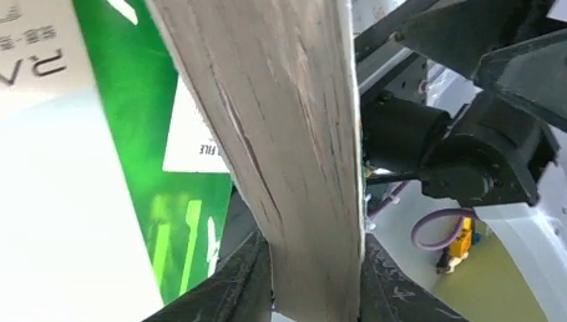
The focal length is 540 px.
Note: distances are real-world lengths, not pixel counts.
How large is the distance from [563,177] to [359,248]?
0.35 metres

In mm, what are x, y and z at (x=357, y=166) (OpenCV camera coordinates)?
(15, 1, 104)

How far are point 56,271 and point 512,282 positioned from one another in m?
0.68

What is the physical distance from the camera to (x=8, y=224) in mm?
219

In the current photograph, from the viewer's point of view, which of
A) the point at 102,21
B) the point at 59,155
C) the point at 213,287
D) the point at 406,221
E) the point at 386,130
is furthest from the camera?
the point at 406,221

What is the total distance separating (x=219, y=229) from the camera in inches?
13.06

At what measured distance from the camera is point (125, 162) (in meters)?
0.28

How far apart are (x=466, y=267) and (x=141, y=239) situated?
642mm

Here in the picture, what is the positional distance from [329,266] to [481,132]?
28.5 cm

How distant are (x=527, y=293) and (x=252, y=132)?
2.431 feet

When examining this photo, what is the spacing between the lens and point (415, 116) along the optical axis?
1.404ft

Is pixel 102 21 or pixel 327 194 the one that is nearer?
pixel 327 194

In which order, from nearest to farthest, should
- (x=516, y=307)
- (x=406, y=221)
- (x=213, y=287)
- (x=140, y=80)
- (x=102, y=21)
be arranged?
(x=213, y=287), (x=102, y=21), (x=140, y=80), (x=406, y=221), (x=516, y=307)

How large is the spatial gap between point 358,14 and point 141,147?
0.22 m

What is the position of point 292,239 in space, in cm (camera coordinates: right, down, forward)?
(0.2, 1.8, 12.2)

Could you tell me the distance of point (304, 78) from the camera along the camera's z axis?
0.10 metres

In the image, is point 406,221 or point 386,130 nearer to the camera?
point 386,130

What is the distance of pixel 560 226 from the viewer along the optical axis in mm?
392

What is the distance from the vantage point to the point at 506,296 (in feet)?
2.42

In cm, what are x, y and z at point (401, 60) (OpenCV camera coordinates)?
(11.0, -9.2, 48.9)

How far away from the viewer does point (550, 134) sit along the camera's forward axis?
1.292ft

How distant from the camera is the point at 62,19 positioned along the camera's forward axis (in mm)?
213

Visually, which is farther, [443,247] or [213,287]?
[443,247]
